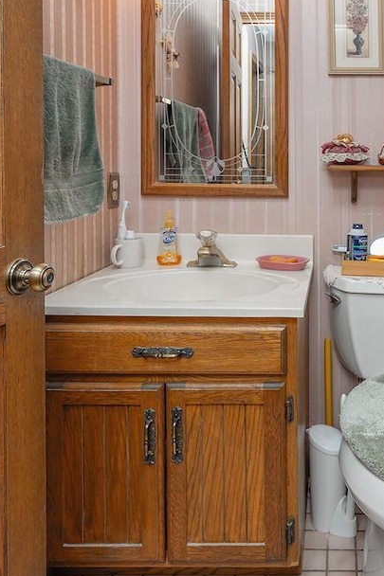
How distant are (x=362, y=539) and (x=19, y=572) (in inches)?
49.5

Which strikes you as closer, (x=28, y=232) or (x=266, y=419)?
(x=28, y=232)

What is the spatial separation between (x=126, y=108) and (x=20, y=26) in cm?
146

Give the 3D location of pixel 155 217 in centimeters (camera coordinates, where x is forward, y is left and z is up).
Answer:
(269, 12, 24)

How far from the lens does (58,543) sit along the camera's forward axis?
1928 millimetres

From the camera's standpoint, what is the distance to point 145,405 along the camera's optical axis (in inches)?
74.5

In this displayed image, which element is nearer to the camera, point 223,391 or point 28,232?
point 28,232

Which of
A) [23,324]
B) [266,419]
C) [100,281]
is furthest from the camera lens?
[100,281]

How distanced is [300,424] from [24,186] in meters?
1.05

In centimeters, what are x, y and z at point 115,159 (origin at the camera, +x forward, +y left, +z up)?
(266, 26, 43)

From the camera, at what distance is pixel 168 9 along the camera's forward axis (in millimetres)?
2622

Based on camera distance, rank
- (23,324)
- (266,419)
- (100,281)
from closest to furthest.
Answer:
(23,324) → (266,419) → (100,281)

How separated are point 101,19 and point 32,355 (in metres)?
1.49

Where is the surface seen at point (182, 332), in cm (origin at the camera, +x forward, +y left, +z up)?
(188, 2, -11)

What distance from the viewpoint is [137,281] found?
2.37 metres

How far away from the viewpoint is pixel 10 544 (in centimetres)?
122

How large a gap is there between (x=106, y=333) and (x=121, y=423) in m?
0.22

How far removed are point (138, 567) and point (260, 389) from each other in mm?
546

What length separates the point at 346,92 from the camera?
2.60 m

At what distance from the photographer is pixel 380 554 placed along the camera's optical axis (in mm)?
1693

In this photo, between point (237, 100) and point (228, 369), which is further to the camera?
point (237, 100)

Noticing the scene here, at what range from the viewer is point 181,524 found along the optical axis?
1905mm

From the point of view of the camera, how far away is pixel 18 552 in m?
1.25
